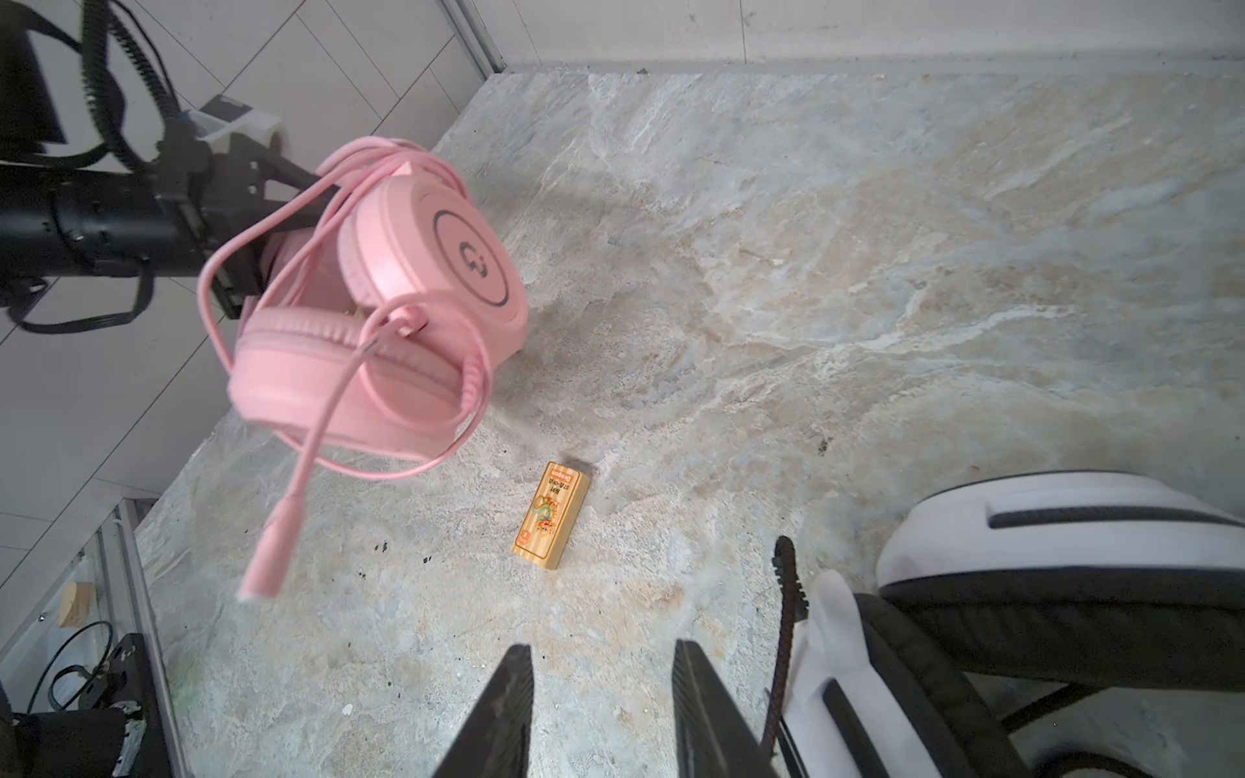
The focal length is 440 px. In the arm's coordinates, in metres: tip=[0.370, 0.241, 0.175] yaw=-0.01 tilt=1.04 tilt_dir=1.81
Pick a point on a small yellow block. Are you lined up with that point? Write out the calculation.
Small yellow block: at (546, 528)
Where the gripper would land if it went straight down: (717, 680)
Offset right in the image ≈ -0.093 m
Offset up in the image ≈ 0.080 m
Image right, in the arm's axes = (cos(yaw), sin(yaw)) = (cos(-0.01), sin(-0.01)) = (1.000, -0.010)
Image up, in the arm's axes = (-sin(yaw), cos(yaw)) = (0.010, 1.000)
Move = offset right × image right + offset up × image up = -0.093 × (1.000, -0.010) + 0.080 × (0.010, 1.000) = (-0.092, 0.081) m
New position = tip + move = (0.370, 0.241) + (-0.092, 0.081) = (0.278, 0.322) m
Distance to move = √((-0.092)² + 0.081²) = 0.123 m
Lined up (within 0.02 m)? 0.123 ≥ 0.02, so no
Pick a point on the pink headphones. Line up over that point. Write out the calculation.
Pink headphones: at (378, 384)
Where the gripper would land if it went straight down: (717, 680)
Offset right in the image ≈ -0.103 m
Offset up in the image ≈ 0.102 m
Image right, in the arm's axes = (cos(yaw), sin(yaw)) = (cos(-0.01), sin(-0.01)) = (1.000, -0.010)
Image up, in the arm's axes = (-sin(yaw), cos(yaw)) = (0.010, 1.000)
Move = offset right × image right + offset up × image up = -0.103 × (1.000, -0.010) + 0.102 × (0.010, 1.000) = (-0.102, 0.103) m
New position = tip + move = (0.370, 0.241) + (-0.102, 0.103) = (0.268, 0.344) m
Distance to move = √((-0.102)² + 0.103²) = 0.145 m
Lined up before the move (within 0.02 m)? 0.145 ≥ 0.02, so no
